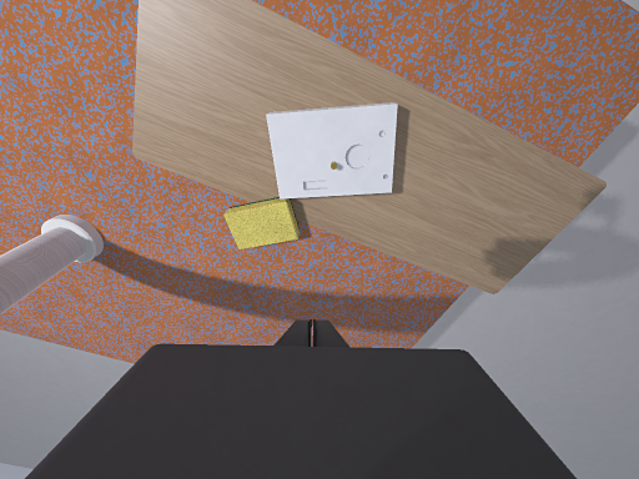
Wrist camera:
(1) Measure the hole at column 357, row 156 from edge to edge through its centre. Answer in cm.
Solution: 3.3
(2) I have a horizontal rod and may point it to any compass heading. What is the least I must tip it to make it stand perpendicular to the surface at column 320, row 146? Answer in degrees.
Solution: 90
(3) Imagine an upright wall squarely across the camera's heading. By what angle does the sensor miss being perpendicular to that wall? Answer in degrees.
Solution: 31
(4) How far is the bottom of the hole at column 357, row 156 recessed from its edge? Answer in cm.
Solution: 0.6
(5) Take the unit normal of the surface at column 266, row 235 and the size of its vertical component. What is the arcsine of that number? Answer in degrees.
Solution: 90
